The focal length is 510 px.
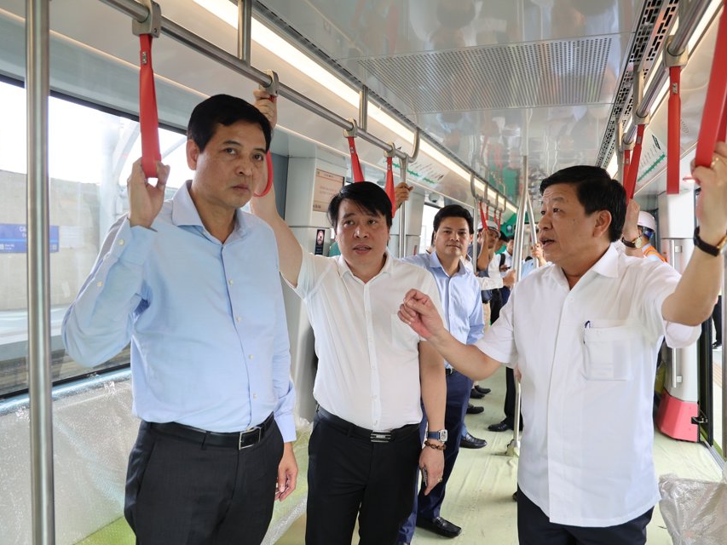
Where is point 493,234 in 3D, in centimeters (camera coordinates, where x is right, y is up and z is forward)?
(164, 48, 649)

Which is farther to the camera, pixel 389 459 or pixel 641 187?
pixel 641 187

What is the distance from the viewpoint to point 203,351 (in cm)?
156

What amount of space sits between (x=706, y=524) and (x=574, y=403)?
5.54ft

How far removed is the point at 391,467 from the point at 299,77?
1.93 m

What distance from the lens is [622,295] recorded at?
172cm

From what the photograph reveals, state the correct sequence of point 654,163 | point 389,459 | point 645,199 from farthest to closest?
point 645,199
point 654,163
point 389,459

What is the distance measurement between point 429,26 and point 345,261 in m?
1.03

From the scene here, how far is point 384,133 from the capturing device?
379cm

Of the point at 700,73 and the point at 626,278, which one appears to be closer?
the point at 626,278

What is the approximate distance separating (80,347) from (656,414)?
5894 mm

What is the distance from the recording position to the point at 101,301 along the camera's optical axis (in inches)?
51.8

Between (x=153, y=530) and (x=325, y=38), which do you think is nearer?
(x=153, y=530)

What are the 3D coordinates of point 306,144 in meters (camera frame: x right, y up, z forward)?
(-0.44, 0.99, 3.96)

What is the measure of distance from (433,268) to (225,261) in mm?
2363

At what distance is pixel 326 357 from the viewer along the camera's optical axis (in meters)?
2.31

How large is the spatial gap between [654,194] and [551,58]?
536 centimetres

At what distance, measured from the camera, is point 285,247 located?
2.23 metres

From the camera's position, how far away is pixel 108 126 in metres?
2.92

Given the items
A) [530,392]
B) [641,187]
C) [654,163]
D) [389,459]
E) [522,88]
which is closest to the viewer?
[530,392]

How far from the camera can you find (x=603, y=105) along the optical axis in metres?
3.17

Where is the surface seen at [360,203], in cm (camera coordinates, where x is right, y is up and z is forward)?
(-2, 31, 234)

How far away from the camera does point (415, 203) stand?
7558mm
